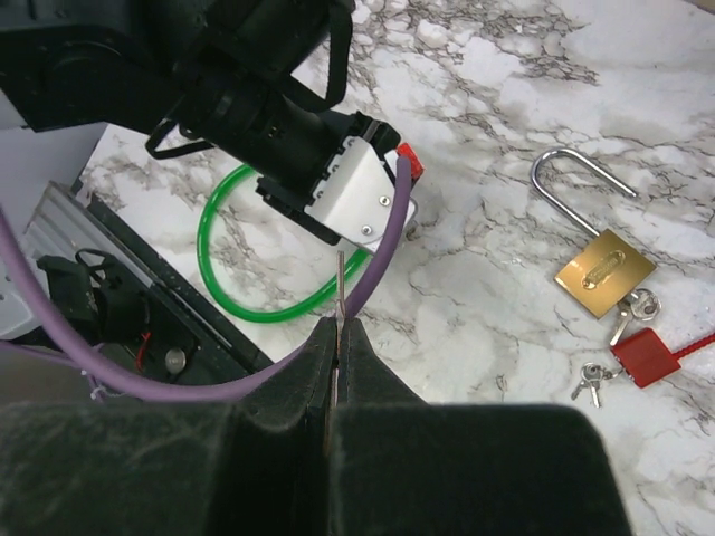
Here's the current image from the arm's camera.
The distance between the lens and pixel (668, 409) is 314 mm.
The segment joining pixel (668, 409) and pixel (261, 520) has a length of 364 mm.
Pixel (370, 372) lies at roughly 95 mm from the camera.
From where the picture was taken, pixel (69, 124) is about 210 mm away.
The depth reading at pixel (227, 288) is 493 mm.
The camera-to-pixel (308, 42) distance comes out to 230 mm.
